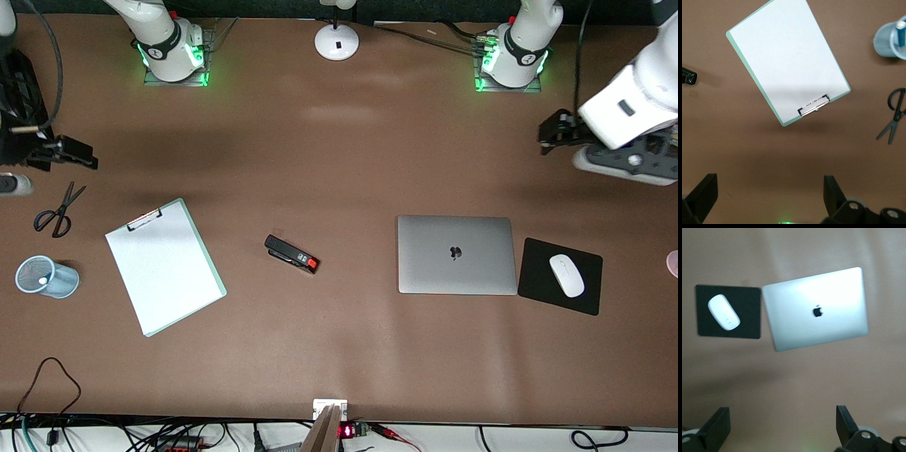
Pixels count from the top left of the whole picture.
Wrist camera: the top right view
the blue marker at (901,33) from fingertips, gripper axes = 10 in right / 8 in up / 9 in forward
